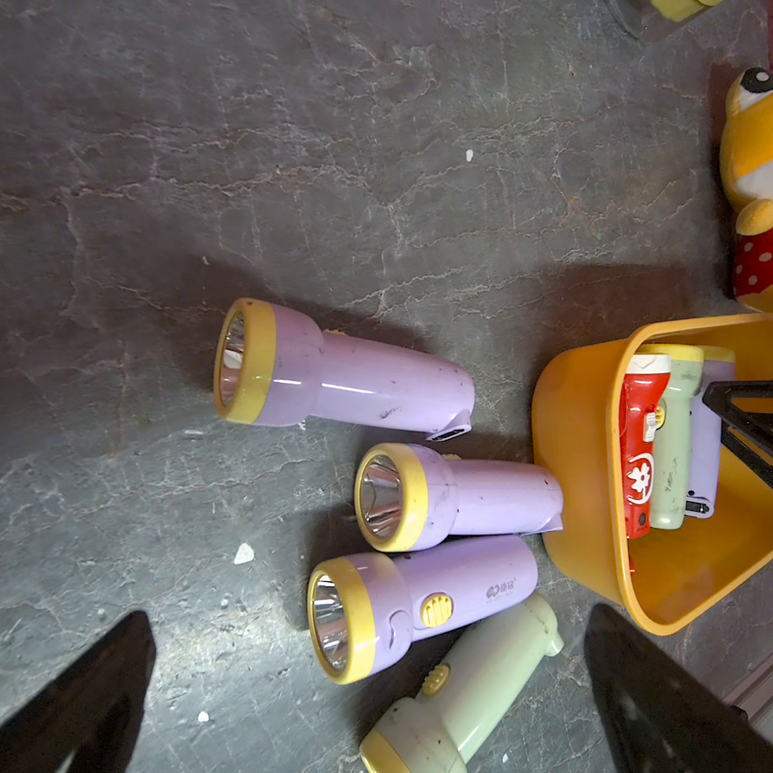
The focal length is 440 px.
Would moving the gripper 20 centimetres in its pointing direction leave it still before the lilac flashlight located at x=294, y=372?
no
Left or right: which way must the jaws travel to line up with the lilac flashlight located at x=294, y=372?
left
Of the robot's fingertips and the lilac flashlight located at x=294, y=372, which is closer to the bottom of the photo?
the robot's fingertips
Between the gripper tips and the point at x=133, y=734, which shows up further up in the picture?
the gripper tips
